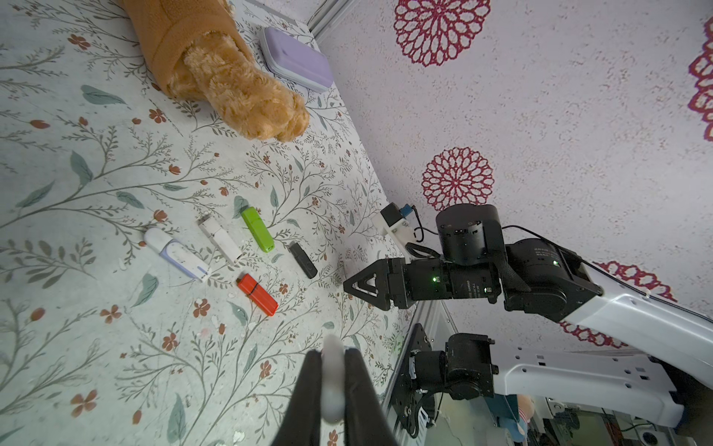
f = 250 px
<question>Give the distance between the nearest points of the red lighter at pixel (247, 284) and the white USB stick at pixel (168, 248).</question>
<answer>About 36 mm</answer>
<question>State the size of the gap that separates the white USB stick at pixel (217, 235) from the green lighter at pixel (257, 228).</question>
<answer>About 32 mm</answer>
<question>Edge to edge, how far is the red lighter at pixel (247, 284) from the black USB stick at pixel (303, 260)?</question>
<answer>About 74 mm</answer>
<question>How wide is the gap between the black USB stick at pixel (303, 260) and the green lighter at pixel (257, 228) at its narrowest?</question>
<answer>About 36 mm</answer>
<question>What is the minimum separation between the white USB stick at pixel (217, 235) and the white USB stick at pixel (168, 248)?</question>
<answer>About 24 mm</answer>
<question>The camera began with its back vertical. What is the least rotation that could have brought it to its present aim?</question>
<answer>About 31 degrees</answer>
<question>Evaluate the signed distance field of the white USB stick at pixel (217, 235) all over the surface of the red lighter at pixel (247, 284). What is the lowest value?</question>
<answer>About 16 mm</answer>
